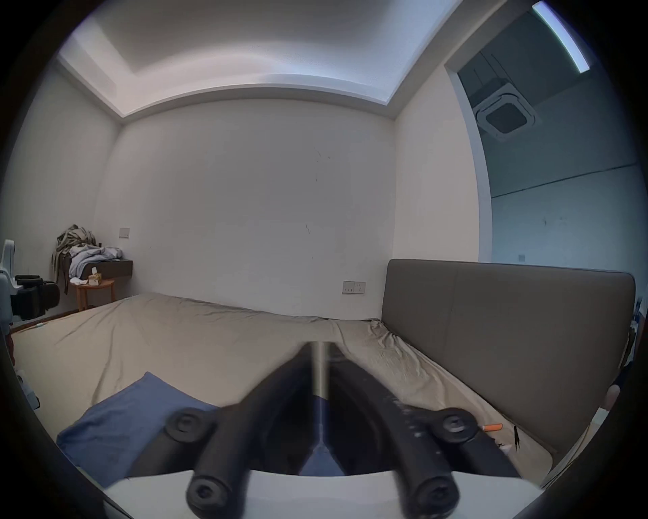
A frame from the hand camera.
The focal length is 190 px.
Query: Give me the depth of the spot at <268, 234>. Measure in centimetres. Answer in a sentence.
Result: From the viewpoint of this photo, the spot at <268, 234> is 135.3 centimetres away.
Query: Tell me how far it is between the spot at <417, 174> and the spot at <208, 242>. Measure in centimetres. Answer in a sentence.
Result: The estimated distance from the spot at <208, 242> to the spot at <417, 174> is 161.5 centimetres.
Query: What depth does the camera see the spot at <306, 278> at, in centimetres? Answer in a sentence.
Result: The depth of the spot at <306, 278> is 139.7 centimetres.
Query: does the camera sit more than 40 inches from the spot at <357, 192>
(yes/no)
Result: Yes.
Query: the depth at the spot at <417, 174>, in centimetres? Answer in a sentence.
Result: The distance from the camera to the spot at <417, 174> is 115.1 centimetres.
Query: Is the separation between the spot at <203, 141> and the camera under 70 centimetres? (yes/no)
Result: No.
